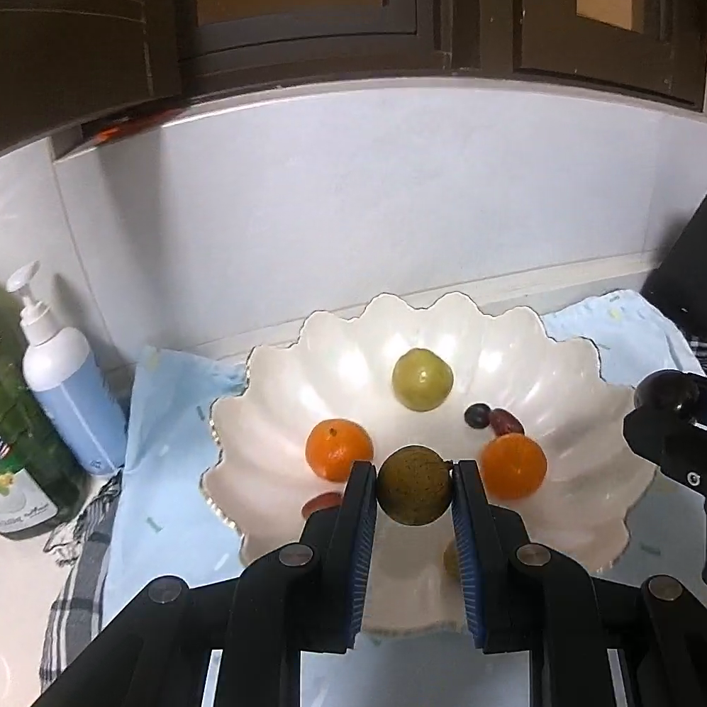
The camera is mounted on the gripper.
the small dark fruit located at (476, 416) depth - 33.4 centimeters
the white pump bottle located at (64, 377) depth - 23.4 centimeters
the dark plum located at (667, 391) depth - 13.9 centimeters
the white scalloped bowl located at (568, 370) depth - 32.4 centimeters
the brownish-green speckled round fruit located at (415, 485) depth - 11.2 centimeters
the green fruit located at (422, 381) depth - 33.1 centimeters
